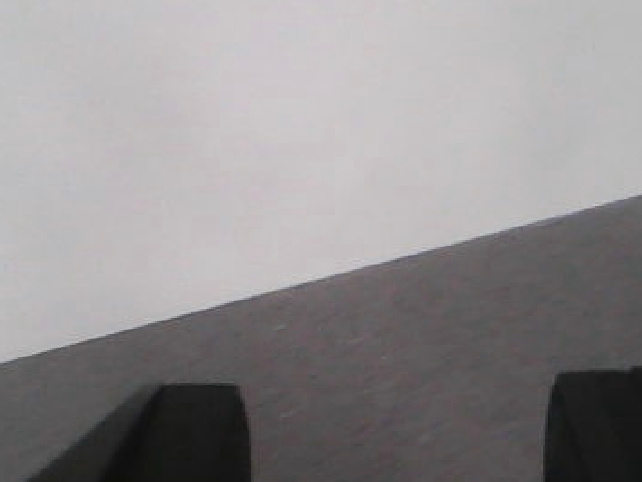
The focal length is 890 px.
[INFO] the surface at (179, 47) camera depth: 50.3 centimeters.
[INFO] farther from viewpoint the surface at (547, 71) vs the surface at (201, 11): The surface at (547, 71).
[INFO] measured depth of the surface at (287, 129): 54.8 centimeters.
[INFO] the surface at (458, 152) z distance from camera: 58.9 centimeters.
